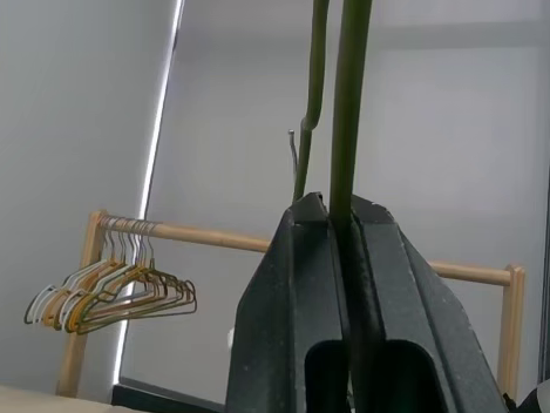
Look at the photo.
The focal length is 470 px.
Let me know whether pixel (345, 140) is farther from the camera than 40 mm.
yes
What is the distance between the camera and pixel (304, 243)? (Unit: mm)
73 mm
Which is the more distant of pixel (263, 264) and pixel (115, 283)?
pixel (115, 283)
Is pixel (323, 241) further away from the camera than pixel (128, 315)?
no
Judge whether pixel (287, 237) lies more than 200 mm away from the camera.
no
